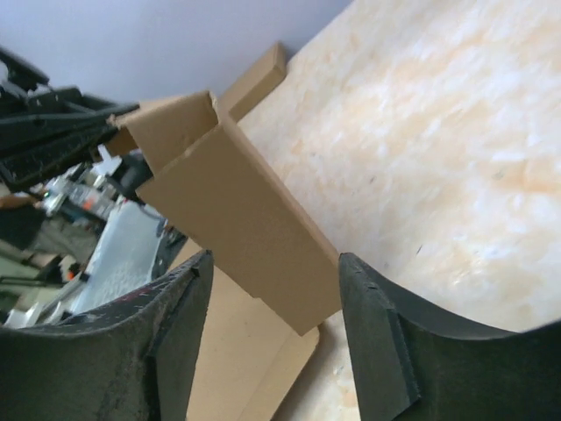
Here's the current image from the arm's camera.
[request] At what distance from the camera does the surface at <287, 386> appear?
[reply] 0.295 metres.
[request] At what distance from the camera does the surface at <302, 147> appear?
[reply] 0.502 metres.
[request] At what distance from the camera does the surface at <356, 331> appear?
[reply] 0.115 metres.
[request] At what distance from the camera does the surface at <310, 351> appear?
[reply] 0.293 metres.
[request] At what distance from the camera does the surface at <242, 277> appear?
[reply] 0.238 metres.
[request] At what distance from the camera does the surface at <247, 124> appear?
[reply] 0.717 metres.
